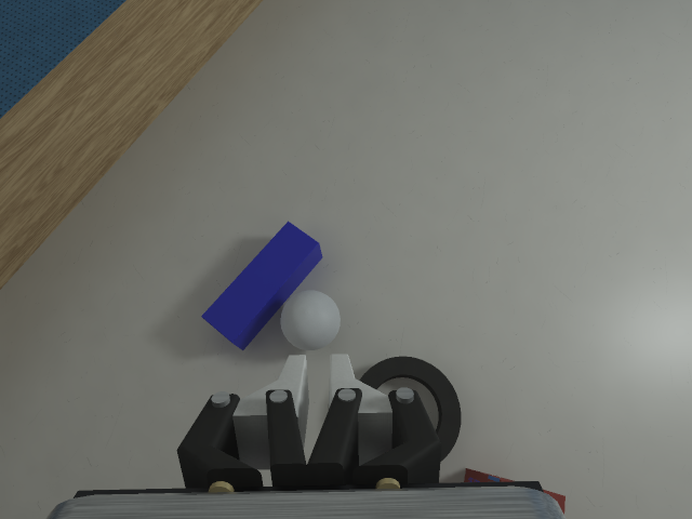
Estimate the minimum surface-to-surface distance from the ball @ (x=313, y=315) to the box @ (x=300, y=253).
15 millimetres
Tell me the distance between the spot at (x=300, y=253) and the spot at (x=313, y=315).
84 millimetres
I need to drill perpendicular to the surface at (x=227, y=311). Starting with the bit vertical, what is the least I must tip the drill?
0°
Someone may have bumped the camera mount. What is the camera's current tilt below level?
67°
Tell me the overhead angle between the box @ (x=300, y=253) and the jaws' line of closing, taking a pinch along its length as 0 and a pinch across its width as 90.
51°
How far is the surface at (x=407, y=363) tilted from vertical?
90°
